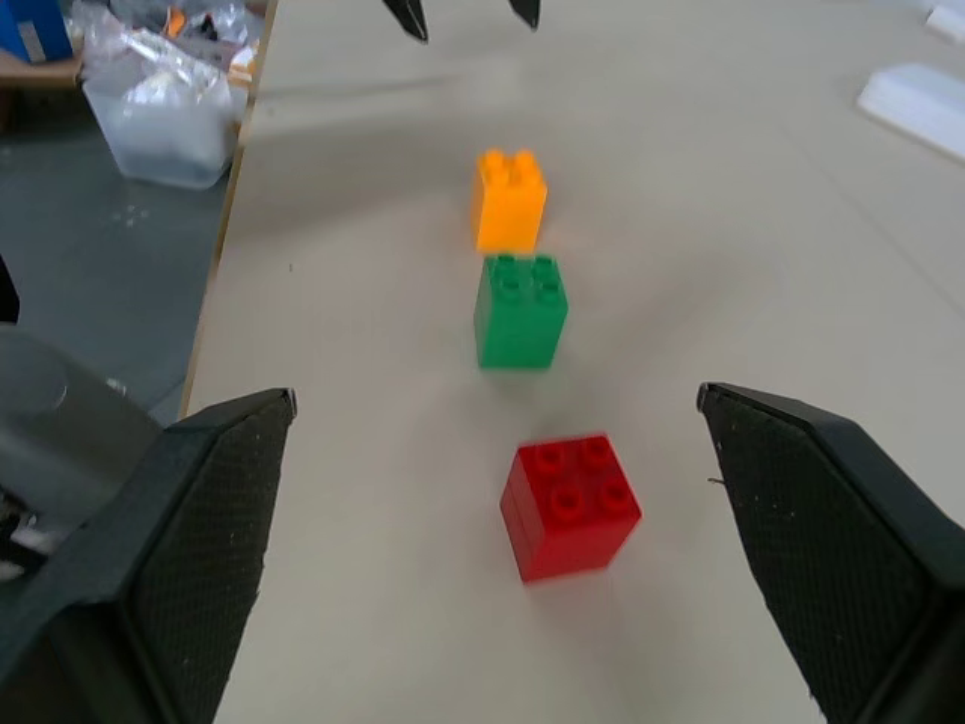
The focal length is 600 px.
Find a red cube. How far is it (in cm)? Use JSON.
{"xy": [570, 512], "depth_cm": 17.1}
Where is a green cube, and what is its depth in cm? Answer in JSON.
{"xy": [520, 302], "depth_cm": 23.1}
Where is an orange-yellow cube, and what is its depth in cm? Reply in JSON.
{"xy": [510, 187], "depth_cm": 28.1}
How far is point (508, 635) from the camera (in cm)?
18.2
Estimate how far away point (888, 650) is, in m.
0.06
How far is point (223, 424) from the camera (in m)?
0.08
